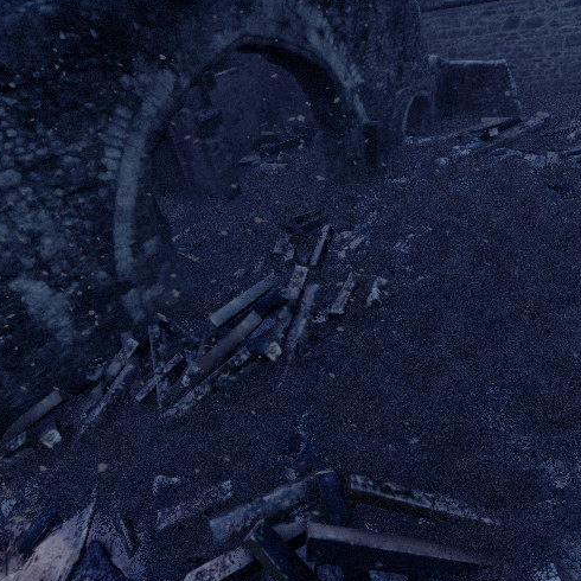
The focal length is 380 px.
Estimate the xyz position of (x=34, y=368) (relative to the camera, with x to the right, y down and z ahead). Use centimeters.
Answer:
(-328, 98, 475)

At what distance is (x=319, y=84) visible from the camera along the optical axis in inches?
283

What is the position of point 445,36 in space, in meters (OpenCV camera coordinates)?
(4.83, -8.04, 11.64)

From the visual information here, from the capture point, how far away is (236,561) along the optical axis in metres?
3.36

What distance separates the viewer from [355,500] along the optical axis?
3.58 m

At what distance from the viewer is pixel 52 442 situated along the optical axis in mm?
4491

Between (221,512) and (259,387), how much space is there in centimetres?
129

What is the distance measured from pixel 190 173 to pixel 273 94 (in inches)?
170

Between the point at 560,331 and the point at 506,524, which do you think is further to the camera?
the point at 560,331

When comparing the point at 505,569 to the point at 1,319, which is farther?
the point at 1,319

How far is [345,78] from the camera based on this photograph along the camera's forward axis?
7244 mm

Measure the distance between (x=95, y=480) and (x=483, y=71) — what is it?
38.4 ft

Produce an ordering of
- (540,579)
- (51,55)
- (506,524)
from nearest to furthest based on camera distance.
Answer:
(540,579), (506,524), (51,55)

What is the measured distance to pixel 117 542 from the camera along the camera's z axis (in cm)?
388

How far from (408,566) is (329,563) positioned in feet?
2.07

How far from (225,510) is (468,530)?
81.8 inches

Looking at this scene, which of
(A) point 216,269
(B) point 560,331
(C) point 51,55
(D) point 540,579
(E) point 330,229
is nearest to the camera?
(D) point 540,579

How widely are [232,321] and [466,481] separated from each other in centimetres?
356

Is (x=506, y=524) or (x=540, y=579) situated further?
(x=506, y=524)

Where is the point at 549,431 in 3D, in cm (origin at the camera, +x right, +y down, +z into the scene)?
(241, 129, 383)

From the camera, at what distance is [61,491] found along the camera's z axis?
438 cm

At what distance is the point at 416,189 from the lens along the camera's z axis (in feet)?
25.7

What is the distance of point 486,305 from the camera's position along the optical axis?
212 inches
